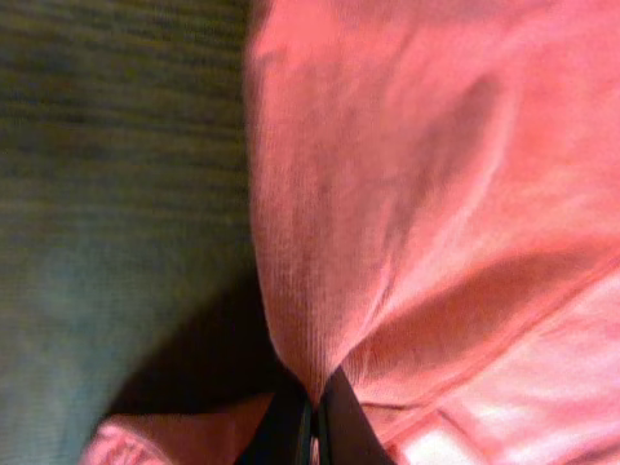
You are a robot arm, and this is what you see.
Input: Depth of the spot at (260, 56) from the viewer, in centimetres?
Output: 10.9
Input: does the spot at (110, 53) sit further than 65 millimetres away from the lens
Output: yes
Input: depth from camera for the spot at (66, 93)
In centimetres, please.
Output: 10.0
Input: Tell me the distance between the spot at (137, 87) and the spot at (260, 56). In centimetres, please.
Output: 3.2
